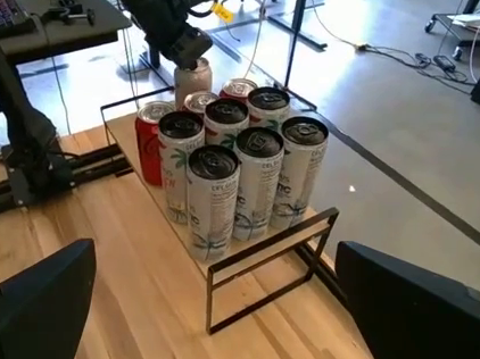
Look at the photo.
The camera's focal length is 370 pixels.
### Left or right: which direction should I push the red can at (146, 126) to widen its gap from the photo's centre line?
left

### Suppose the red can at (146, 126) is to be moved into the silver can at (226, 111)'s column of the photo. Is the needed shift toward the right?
yes

